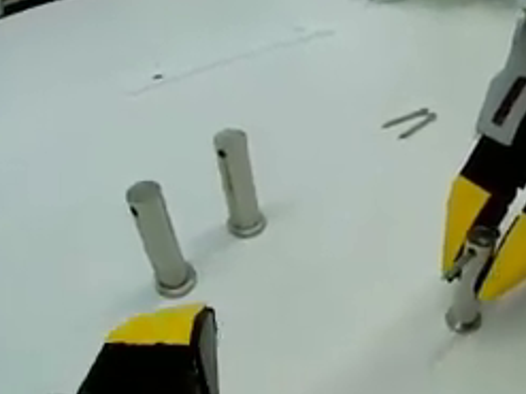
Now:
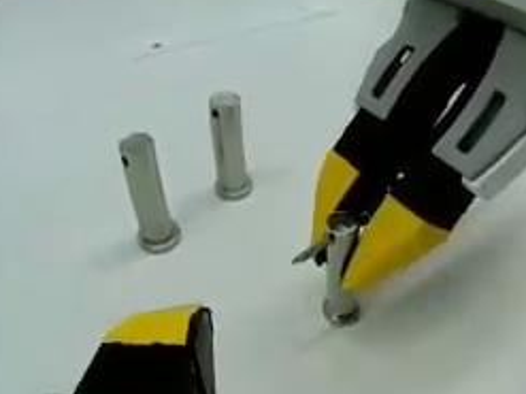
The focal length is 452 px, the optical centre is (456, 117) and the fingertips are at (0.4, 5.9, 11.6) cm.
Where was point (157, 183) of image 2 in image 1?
[168, 228]
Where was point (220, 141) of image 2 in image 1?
[229, 180]
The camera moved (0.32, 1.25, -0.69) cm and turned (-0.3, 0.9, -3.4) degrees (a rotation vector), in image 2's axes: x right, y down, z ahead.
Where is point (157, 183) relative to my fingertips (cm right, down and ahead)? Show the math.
Match in image 1: (168, 228)
Lens distortion: too large to triangulate
Depth: about 19.2 cm
Right of the camera: about -15.2 cm
Down from the camera: about 3.4 cm
Offset = (right, down, depth) - fingertips = (-15.2, 3.4, 19.2) - (0.4, 5.9, 11.6) = (-15.6, -2.5, 7.6) cm
Is that point where the fingertips would close? no
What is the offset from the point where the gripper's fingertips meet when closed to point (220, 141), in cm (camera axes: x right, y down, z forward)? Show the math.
Match in image 1: (229, 180)
Lens distortion: too large to triangulate
Depth: about 23.4 cm
Right of the camera: about -13.5 cm
Down from the camera: about 1.4 cm
Offset = (right, down, depth) - fingertips = (-13.5, 1.4, 23.4) - (0.4, 5.9, 11.6) = (-13.9, -4.5, 11.8) cm
Is that point where the fingertips would close? no
